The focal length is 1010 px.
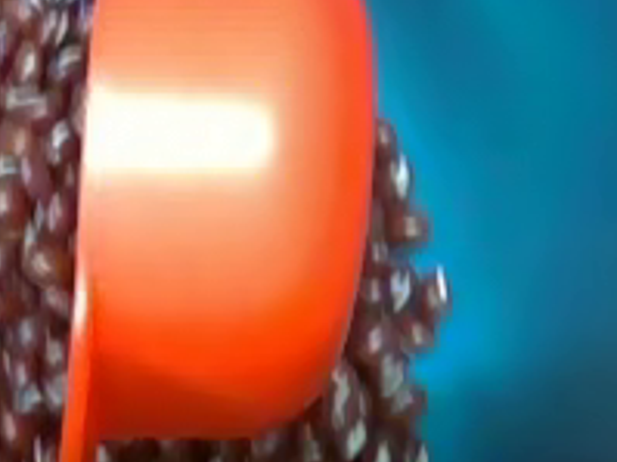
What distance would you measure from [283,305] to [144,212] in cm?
1.7

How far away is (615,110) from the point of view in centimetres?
12.8

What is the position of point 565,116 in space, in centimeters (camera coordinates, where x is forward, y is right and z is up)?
(13.6, 3.1, 1.4)

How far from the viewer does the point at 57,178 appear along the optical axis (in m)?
0.157

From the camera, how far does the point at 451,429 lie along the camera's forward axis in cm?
14.7

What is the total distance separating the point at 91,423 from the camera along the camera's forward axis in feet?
0.313

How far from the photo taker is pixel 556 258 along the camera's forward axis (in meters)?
0.139

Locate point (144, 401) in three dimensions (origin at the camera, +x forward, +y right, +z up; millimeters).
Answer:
(103, -17, -18)

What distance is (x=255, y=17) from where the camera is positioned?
10.3 cm

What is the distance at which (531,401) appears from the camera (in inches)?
5.33

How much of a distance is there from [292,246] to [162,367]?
0.018 meters

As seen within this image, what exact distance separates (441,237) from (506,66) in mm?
28

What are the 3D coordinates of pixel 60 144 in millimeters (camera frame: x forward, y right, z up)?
(159, -40, 14)

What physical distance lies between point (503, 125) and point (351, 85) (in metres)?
0.047

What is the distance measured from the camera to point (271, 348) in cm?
10.3

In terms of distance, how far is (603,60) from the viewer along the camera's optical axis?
128 millimetres
